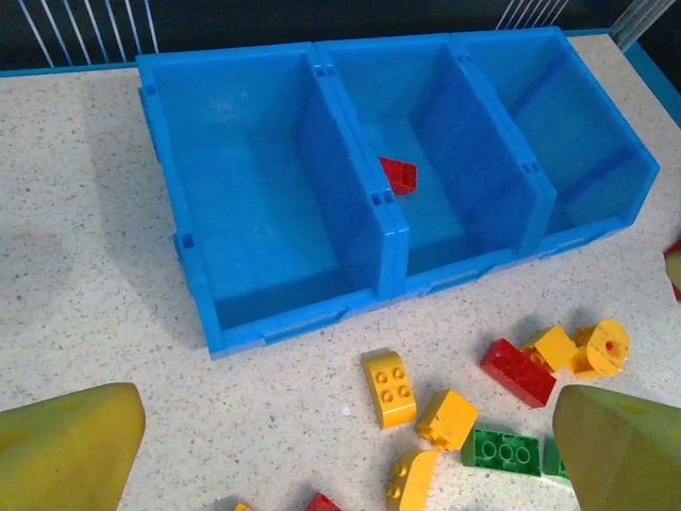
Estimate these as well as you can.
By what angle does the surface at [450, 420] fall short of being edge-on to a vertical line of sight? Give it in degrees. 89°.
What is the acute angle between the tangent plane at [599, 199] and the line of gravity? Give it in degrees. 1°.
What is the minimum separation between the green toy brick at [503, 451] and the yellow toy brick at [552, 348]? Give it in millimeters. 63 mm.
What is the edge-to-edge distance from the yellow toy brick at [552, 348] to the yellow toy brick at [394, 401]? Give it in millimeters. 125 mm.
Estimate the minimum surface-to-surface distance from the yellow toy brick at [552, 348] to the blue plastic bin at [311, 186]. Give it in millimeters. 66 mm.
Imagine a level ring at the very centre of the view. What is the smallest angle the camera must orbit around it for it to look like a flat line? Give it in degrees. 63°.
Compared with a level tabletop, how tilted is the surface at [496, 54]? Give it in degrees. 85°.
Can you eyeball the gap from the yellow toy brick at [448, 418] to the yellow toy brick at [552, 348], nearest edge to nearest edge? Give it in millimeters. 87 mm.
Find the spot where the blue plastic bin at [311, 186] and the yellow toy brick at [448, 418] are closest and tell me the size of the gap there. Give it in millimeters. 81 mm.
